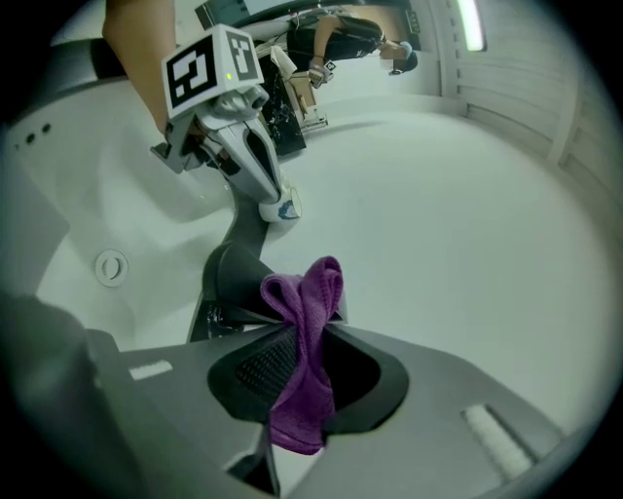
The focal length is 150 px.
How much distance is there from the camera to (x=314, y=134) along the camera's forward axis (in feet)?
2.921

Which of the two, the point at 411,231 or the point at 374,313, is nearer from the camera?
the point at 374,313

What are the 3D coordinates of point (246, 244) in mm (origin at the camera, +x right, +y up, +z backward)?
(-133, 9, -282)

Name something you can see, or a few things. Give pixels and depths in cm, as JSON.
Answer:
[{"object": "cloth", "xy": [310, 336], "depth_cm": 9.4}, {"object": "faucet", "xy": [232, 275], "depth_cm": 8.0}]

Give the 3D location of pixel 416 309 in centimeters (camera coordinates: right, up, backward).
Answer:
(14.6, -8.6, -17.4)

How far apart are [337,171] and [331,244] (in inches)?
12.63

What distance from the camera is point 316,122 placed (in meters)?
0.894

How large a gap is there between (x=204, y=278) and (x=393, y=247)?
27.2 cm

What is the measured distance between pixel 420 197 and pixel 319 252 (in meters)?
0.281

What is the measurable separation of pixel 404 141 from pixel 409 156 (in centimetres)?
19.2

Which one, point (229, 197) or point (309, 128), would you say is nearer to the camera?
point (229, 197)

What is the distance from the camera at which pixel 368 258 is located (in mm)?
248

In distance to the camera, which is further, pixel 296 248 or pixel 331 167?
pixel 331 167

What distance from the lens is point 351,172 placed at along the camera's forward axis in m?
0.443

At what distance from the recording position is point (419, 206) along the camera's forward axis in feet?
0.938

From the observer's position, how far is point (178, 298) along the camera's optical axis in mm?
167

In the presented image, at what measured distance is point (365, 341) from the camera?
0.231 feet

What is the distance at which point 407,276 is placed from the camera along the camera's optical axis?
20.7cm
